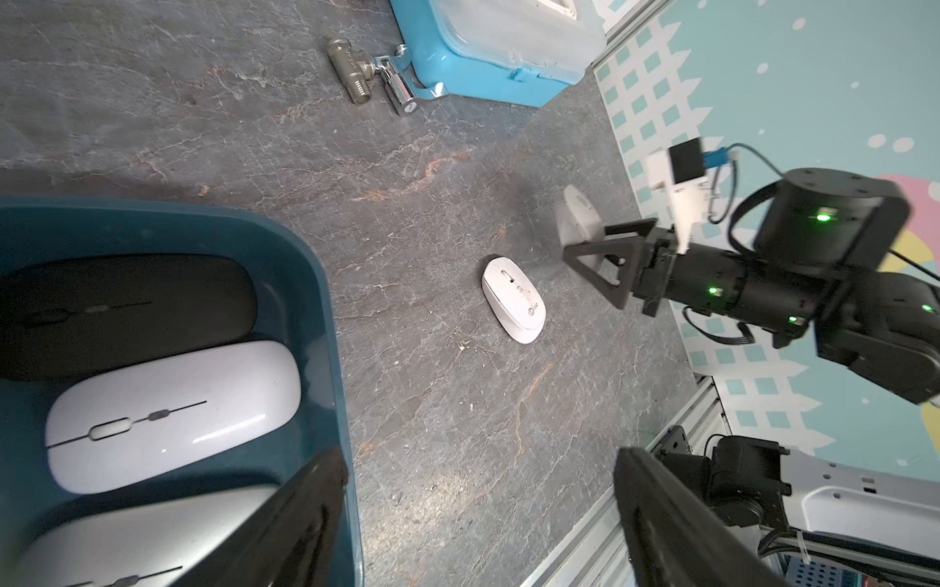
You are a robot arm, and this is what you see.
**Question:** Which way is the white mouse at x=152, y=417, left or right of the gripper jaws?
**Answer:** left

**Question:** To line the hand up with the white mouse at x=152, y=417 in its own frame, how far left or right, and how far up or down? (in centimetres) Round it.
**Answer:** 17 centimeters to the left, 5 centimeters down

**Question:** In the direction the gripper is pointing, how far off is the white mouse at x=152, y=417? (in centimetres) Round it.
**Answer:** 6 centimeters

